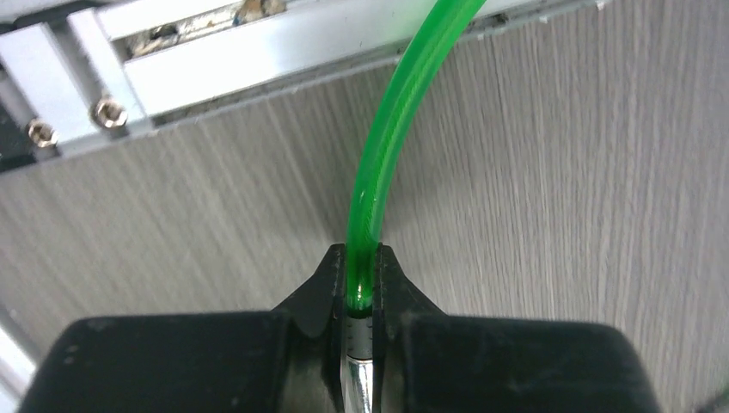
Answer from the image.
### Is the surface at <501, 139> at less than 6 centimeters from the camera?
No.

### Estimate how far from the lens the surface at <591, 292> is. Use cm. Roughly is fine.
18 centimeters.

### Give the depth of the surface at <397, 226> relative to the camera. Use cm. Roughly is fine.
16 centimeters.

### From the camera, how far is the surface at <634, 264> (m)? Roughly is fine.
0.18 meters.

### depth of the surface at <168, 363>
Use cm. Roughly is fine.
3 centimeters.

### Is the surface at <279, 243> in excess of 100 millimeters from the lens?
Yes.

